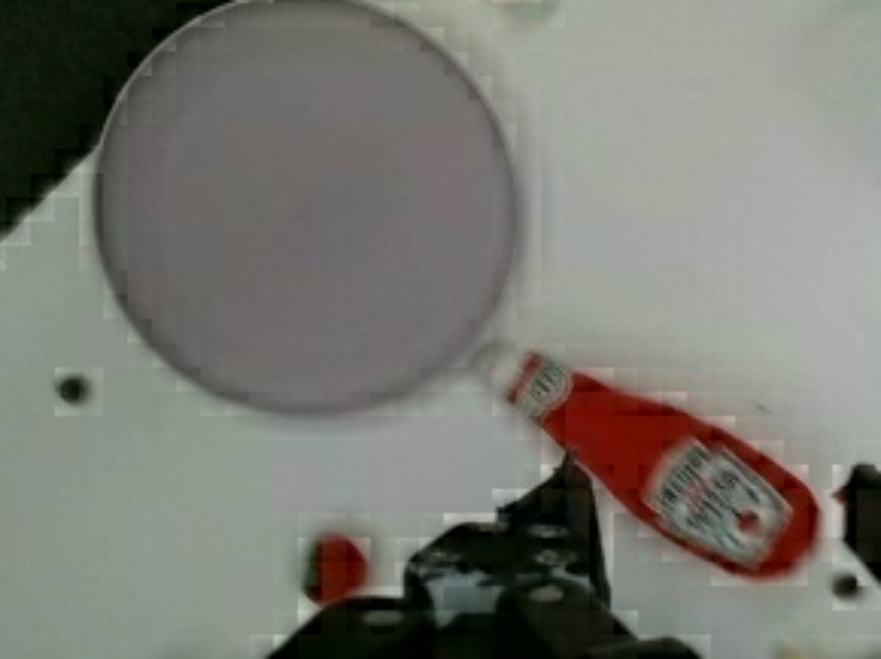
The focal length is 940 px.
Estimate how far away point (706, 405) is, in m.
0.541
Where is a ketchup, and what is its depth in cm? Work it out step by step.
Position in the image: (660, 469)
Endpoints: (515, 381), (810, 550)
Apparent size = √((810 - 515)² + (550 - 381)²) = 340 px
True size ≈ 18.3 cm
Distance = focal length × true size / apparent size = 940 × 18.3 / 340 = 50.6 cm
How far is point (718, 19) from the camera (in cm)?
54.2
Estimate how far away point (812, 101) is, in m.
0.545
